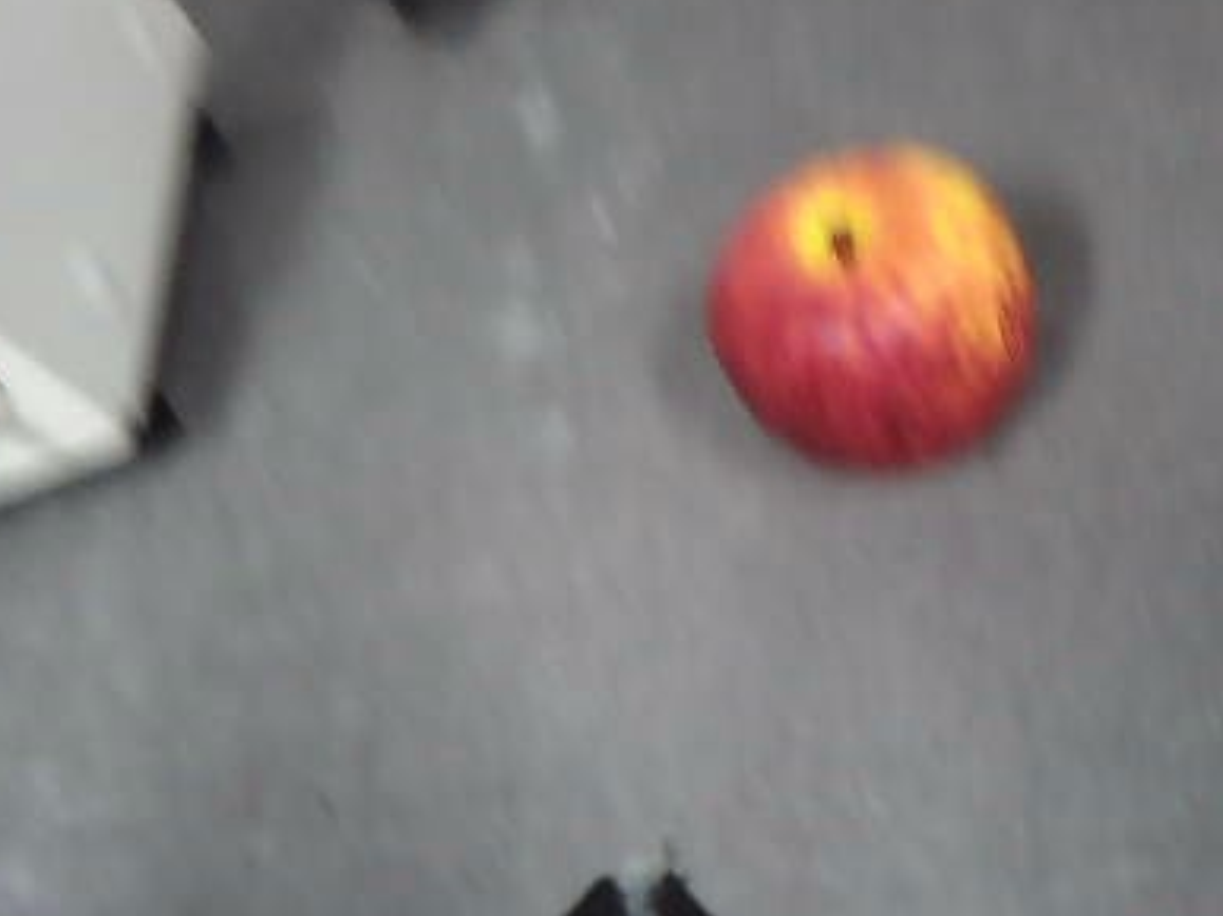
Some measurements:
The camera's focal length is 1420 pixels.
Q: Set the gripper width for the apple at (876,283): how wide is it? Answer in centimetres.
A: about 7.7 cm
